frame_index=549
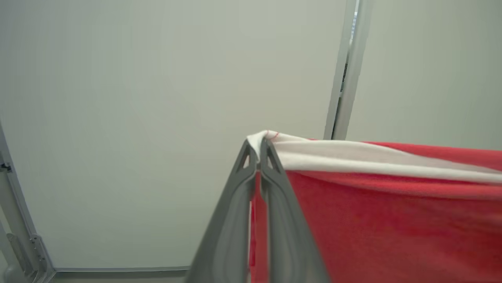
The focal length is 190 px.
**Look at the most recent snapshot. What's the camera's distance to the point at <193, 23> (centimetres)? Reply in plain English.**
From the lens, the point at <193, 23> is about 50 cm away.

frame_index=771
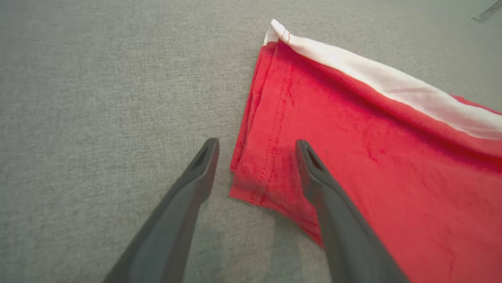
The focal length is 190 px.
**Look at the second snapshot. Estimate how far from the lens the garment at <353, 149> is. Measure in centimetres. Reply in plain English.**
Along the camera's viewing axis, the garment at <353, 149> is 13 cm out.

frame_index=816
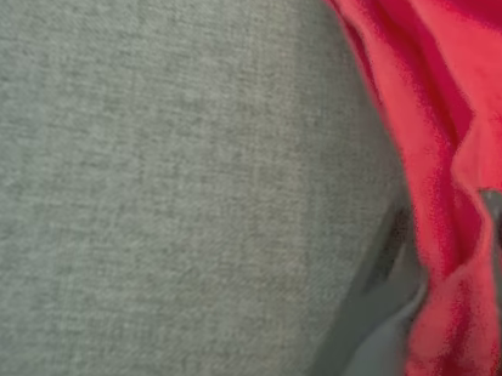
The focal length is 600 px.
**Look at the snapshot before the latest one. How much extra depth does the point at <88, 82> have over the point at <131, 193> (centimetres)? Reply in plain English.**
Taking the point at <131, 193> as the reference, the point at <88, 82> is farther away by 2 cm.

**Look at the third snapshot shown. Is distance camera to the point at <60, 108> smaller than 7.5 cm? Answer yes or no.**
no

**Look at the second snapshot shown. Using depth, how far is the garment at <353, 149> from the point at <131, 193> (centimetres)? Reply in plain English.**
Between the garment at <353, 149> and the point at <131, 193>, the distance is 14 cm.

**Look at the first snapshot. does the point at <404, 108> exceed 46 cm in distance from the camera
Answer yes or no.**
yes

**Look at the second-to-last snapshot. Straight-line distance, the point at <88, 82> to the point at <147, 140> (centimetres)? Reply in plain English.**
A string stretched from the point at <88, 82> to the point at <147, 140> would measure 6 cm.

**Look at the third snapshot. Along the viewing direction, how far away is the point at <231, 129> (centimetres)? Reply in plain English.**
The camera depth at the point at <231, 129> is 14 cm.

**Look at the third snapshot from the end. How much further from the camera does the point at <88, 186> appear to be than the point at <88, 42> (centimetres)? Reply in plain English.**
How much farther the point at <88, 186> is than the point at <88, 42> from the camera: 11 cm.

